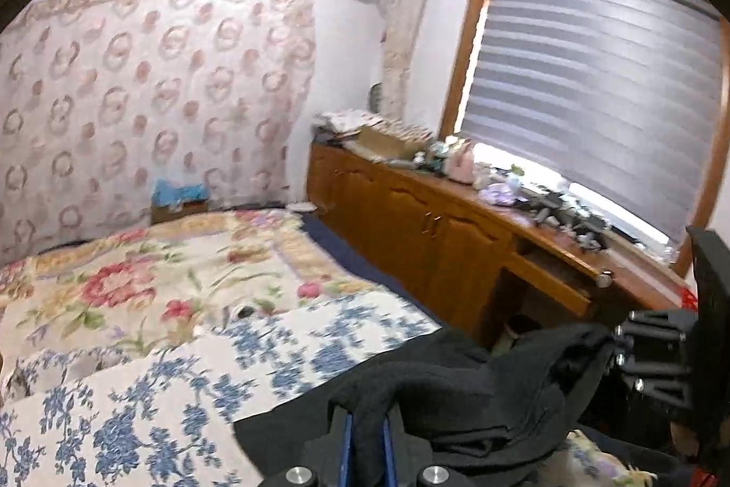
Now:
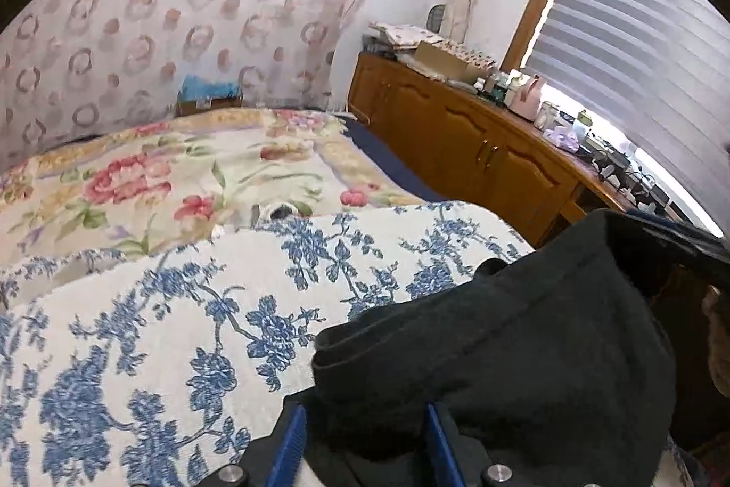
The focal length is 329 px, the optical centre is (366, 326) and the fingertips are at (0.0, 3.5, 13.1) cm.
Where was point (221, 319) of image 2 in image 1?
[199, 388]
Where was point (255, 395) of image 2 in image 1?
[218, 426]
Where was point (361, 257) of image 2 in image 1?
[282, 346]
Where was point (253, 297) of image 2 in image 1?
[218, 375]
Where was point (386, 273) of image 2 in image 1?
[297, 354]
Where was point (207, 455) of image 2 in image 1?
[193, 456]
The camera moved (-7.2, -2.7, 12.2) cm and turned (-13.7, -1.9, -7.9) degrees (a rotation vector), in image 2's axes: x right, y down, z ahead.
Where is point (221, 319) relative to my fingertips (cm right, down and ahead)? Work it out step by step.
In image 1: (199, 388)
Lens distortion: too large to triangulate
Depth by eye ≈ 16.7 cm
Right of the camera ≈ -7.9 cm
Down from the camera ≈ -0.4 cm
Offset = (right, down, depth) − fingertips = (-7.9, -0.4, 16.7) − (0.0, 3.5, 13.1) = (-7.9, -3.9, 3.6) cm
Would closing now pinch that exact spot? no
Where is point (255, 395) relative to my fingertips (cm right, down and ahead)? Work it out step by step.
In image 1: (218, 426)
Lens distortion: too large to triangulate
Depth by eye ≈ 14.8 cm
Right of the camera ≈ -5.3 cm
Down from the camera ≈ 3.2 cm
Offset = (right, down, depth) − fingertips = (-5.3, 3.2, 14.8) − (0.0, 3.5, 13.1) = (-5.3, -0.3, 1.7) cm
Would closing now pinch that exact spot? no
